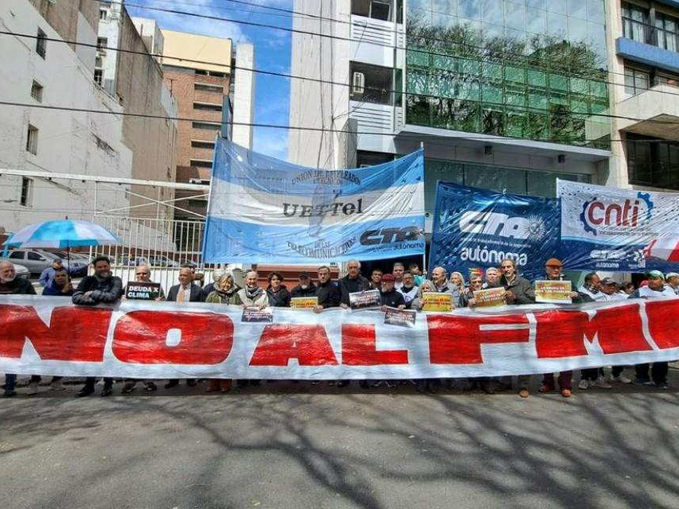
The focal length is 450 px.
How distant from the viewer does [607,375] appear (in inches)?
278

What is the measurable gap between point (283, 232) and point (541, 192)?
12.1m

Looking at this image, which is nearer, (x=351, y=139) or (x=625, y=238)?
(x=625, y=238)

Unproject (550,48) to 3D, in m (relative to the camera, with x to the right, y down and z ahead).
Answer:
(7.76, -7.59, 16.35)

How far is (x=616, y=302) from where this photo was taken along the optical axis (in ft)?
20.5

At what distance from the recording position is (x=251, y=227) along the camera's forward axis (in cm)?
763

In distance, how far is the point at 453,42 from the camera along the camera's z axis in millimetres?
15040

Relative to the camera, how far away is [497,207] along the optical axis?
9206 millimetres

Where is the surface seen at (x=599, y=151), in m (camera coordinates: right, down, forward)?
(9.67, -3.82, 16.44)

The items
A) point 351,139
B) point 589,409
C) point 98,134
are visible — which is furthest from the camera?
point 98,134

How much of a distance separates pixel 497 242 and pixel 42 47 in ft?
94.1

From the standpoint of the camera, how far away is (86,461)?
385 centimetres

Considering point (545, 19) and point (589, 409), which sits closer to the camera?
point (589, 409)

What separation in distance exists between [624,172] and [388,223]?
13.5 metres

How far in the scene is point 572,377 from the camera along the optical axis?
22.8ft

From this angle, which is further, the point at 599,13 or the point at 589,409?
the point at 599,13

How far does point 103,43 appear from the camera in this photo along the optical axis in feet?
117

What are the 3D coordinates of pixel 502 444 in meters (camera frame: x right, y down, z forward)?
(1.52, 1.77, 4.16)

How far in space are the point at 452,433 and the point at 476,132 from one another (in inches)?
499

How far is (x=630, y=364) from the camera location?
6.12 meters

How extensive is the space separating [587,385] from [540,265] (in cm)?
396

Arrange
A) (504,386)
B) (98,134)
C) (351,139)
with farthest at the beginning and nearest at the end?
(98,134)
(351,139)
(504,386)

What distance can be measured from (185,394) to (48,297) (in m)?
2.14
